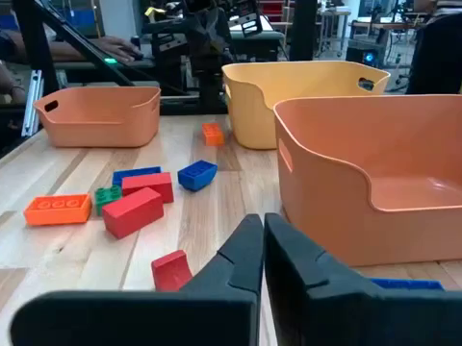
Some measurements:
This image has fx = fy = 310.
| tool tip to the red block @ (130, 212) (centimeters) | 25.3 |
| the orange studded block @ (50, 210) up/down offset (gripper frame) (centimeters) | down 10.1 |
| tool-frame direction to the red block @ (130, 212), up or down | down |
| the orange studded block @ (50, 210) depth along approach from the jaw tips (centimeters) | 21.4 |
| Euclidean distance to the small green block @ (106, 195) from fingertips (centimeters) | 31.0 |
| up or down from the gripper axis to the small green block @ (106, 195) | down |
